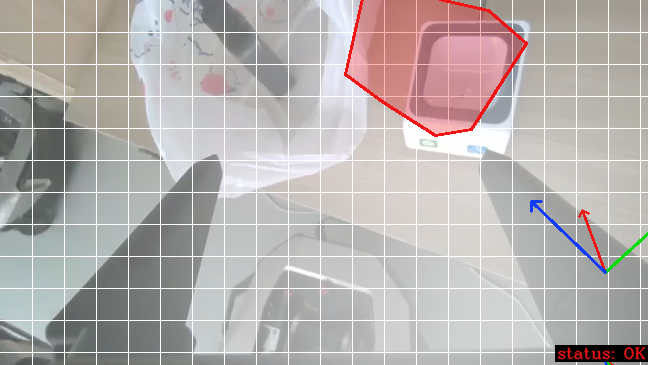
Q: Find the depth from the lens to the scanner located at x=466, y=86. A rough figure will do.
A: About 0.29 metres.
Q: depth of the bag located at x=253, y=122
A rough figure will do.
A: About 0.41 metres.
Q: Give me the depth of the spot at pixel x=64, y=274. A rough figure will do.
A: About 1.47 metres.
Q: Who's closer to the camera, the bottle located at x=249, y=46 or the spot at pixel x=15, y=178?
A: The bottle located at x=249, y=46.
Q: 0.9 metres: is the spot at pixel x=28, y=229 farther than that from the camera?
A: Yes.
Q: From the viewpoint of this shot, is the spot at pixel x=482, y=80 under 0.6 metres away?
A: Yes.
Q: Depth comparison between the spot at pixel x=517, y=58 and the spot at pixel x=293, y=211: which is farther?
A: The spot at pixel x=293, y=211.
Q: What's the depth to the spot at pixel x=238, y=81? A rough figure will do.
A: About 0.46 metres.
